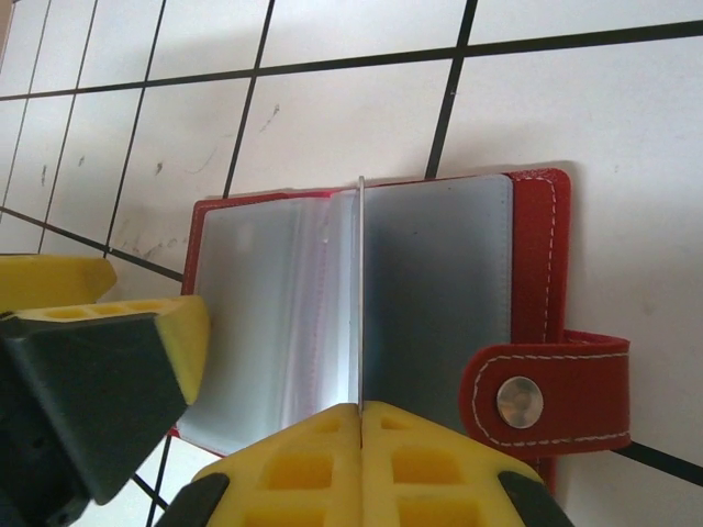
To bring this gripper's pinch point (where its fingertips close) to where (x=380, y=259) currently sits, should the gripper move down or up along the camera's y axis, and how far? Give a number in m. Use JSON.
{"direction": "up", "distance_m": 0.037}

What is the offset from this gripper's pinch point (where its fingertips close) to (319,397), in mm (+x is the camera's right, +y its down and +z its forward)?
(-13, 8, 50)

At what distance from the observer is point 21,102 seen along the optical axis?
1.247 feet

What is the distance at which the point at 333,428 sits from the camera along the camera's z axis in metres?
0.079

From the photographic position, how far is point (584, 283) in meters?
0.109

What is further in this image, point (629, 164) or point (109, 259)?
point (109, 259)

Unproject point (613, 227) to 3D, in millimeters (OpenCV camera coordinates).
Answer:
(65, -10, 106)

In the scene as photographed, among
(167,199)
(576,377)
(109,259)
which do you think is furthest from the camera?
(109,259)

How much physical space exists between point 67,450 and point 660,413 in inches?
6.04

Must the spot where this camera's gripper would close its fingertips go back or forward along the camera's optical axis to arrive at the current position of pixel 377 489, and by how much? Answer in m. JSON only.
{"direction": "back", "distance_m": 0.034}

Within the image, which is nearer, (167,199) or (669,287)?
(669,287)

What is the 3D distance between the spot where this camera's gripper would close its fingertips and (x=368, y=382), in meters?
0.036

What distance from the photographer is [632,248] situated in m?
0.104

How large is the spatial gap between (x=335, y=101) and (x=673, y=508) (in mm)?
156

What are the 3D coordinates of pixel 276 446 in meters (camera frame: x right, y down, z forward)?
(-0.012, 0.030, 0.072)

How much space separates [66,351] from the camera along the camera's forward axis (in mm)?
115

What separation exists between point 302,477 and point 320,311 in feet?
0.258

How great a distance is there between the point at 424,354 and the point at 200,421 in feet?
0.333

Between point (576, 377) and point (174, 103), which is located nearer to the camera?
point (576, 377)

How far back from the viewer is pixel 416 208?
0.129 m

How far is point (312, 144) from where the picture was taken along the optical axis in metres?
0.169

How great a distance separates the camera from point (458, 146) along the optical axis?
5.26 inches

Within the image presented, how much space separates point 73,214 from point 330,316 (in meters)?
0.236

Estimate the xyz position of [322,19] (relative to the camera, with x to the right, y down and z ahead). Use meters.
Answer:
(-0.012, -0.101, 0.175)

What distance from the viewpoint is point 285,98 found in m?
0.182

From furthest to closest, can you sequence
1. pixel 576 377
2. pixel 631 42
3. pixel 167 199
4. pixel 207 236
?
pixel 167 199, pixel 207 236, pixel 631 42, pixel 576 377

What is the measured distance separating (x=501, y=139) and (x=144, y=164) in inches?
7.82
